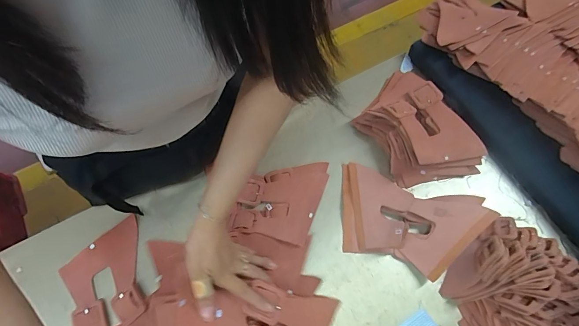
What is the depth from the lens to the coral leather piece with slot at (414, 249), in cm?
55.8
